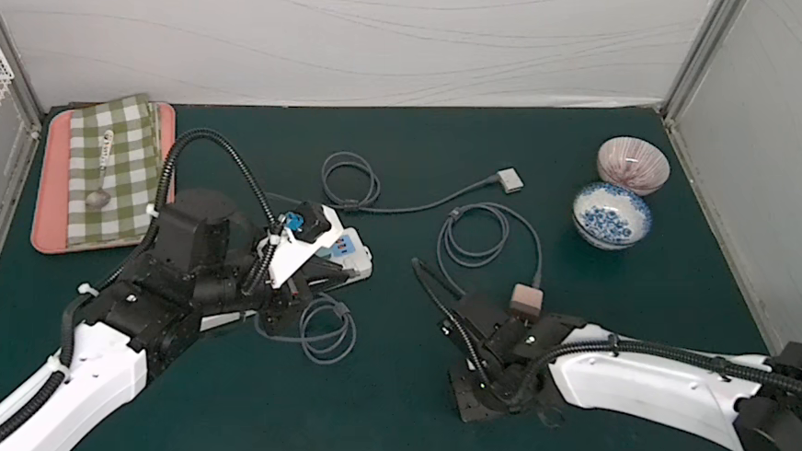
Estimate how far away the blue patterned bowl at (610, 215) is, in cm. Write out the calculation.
Actual span ≈ 11.5 cm
Edges: (583, 188), (638, 242)
Span in the image = √((638 - 583)² + (242 - 188)²) = 77 px
Focal length ≈ 670 px
Depth = focal length × actual span / span in the image = 670 × 11.5 / 77 = 100.1 cm
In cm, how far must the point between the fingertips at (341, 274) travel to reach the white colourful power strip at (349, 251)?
26.0
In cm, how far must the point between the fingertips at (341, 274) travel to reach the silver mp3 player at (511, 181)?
47.4
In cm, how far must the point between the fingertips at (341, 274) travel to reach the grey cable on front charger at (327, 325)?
22.5
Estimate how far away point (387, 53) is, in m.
1.197
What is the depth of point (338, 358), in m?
0.894
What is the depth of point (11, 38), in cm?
112.9
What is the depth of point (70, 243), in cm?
102.7
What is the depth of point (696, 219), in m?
1.097
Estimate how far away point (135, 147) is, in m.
1.161
